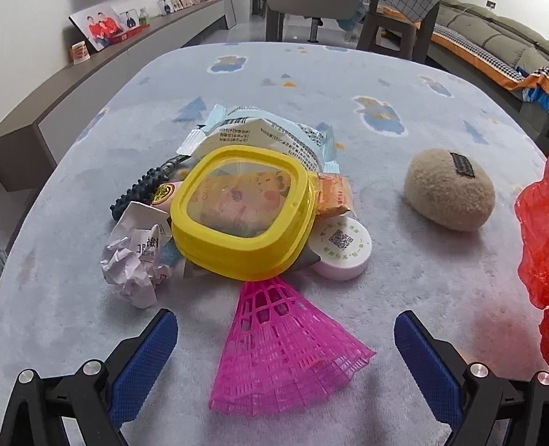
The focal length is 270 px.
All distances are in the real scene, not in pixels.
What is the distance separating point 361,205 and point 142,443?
7.70 inches

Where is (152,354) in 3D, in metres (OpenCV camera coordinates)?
(-0.046, 0.049, 0.085)

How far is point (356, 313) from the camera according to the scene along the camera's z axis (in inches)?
5.24

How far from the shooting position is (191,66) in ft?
1.153

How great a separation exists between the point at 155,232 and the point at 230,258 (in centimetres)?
4.6

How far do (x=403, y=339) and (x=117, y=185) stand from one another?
8.50 inches

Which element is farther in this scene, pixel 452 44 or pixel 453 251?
pixel 452 44

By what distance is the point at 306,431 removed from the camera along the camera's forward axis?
0.095 m

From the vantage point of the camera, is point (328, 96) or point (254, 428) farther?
point (328, 96)

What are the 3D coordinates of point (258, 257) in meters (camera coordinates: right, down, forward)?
(-0.007, 0.014, 0.110)

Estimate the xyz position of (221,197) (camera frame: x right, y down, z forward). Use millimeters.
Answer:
(-26, -13, 130)

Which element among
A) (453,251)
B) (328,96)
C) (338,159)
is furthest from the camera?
(328,96)

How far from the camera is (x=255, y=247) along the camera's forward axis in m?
0.109

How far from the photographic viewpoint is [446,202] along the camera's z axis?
0.491ft

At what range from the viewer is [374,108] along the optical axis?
277 mm

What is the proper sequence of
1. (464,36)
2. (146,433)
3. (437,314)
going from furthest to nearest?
(464,36)
(437,314)
(146,433)

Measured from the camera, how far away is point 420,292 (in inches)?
5.49

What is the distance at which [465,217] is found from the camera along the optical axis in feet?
0.486

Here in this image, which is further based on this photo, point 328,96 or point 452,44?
point 452,44

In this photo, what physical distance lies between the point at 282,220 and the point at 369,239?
62mm

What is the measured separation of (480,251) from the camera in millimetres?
158

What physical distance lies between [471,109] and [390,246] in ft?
1.188

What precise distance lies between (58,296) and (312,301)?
0.159 m
